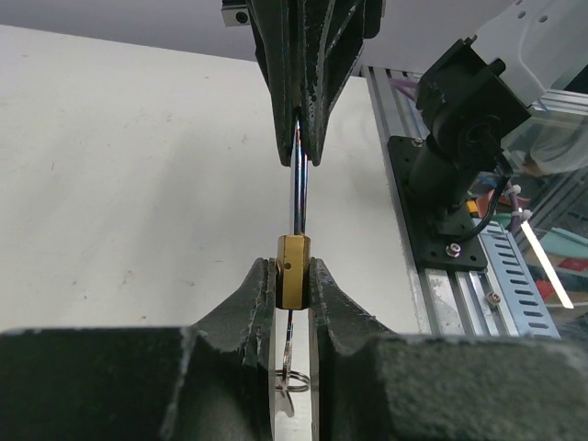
Prompt: Depth of the surface at [153, 105] from the viewer? Report lengths in cm. Digits only.
Response: 43.9

Prompt: What's the depth of the surface at [277, 301] in this frame? Report lengths in cm. Digits only.
Response: 12.4

Prompt: i need the depth for the surface at [392, 88]
Report lengths in cm. Digits only.
Response: 56.2

Prompt: So how far away from us is the surface at [343, 238] in this picture? Report lengths in cm. Digits only.
Response: 34.1

Prompt: Need to know the nearer one: the surface at [181, 61] or the surface at [462, 99].
Response: surface at [462, 99]

